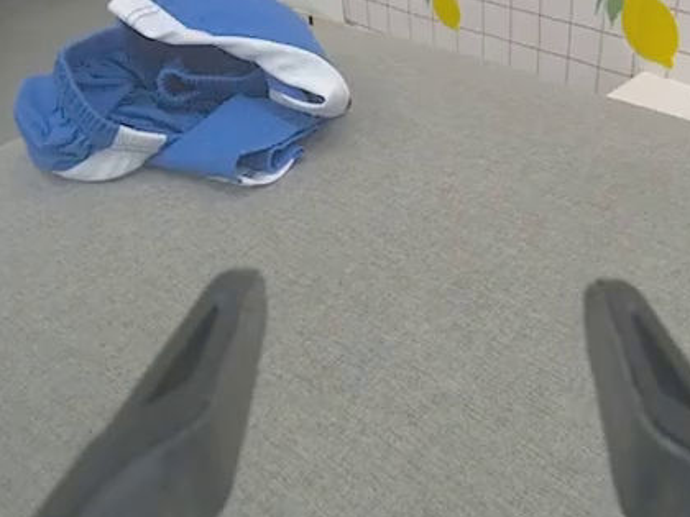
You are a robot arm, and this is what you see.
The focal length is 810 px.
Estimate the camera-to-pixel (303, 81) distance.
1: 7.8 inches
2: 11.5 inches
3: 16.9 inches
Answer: 3
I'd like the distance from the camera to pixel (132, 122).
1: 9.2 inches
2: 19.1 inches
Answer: 2
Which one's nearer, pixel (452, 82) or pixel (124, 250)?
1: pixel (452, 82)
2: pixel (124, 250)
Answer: 2
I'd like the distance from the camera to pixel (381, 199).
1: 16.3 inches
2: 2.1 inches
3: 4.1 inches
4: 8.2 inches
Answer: 1
